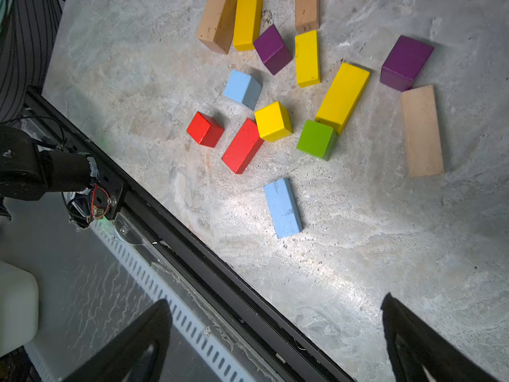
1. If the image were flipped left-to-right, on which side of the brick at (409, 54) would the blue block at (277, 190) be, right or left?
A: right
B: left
A
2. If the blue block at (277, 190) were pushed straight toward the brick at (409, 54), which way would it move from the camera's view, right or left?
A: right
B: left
A
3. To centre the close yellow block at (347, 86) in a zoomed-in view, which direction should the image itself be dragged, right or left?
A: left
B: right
A
